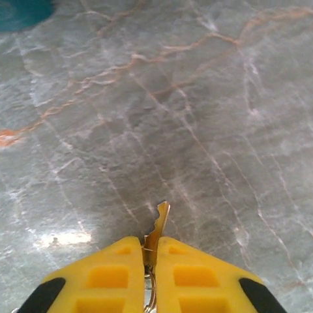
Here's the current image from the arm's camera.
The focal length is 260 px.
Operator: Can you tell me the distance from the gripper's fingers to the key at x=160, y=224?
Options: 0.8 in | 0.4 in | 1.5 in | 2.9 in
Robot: 0.4 in
